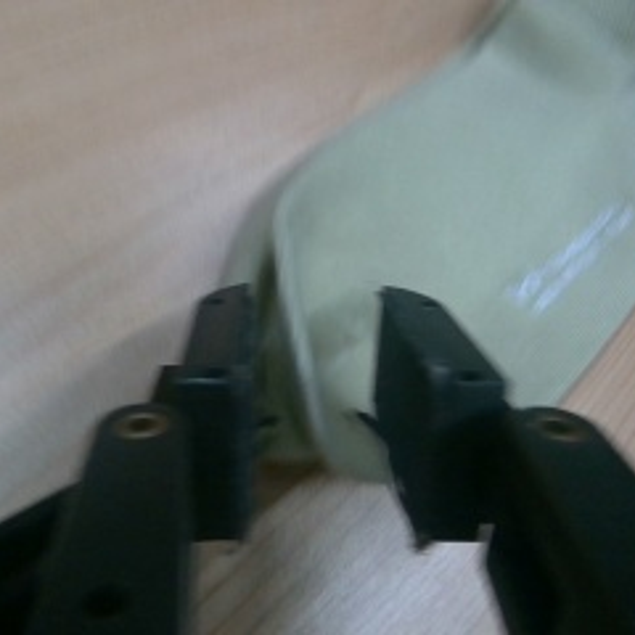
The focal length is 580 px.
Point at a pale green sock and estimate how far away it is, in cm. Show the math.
Position in the image: (509, 197)
Endpoints: (391, 104), (590, 361)
Size in the image = sqrt((590 - 391)**2 + (361 - 104)**2) = 325 px
Physical size ~ 8.6 cm
Depth = focal length * physical size / size in the image = 580 * 8.6 / 325 = 15.3 cm
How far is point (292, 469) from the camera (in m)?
0.108
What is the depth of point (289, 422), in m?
0.103
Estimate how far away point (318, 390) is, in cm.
10.4
